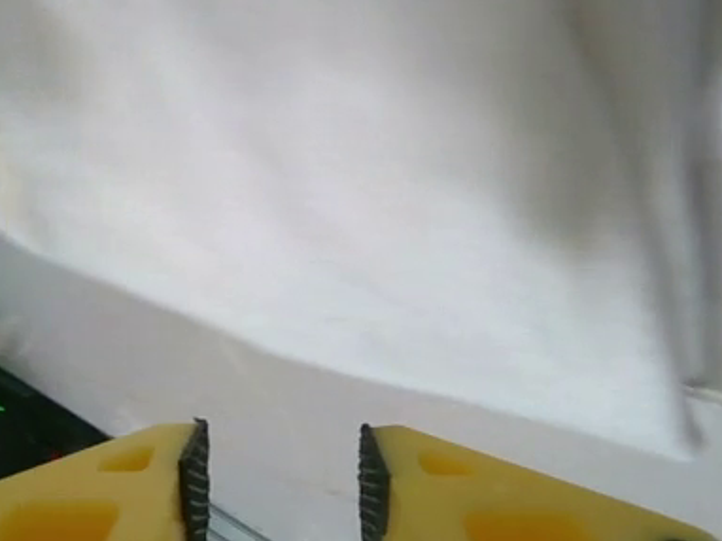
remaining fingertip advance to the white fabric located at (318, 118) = 0.081 metres
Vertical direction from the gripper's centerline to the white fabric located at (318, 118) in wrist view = Up
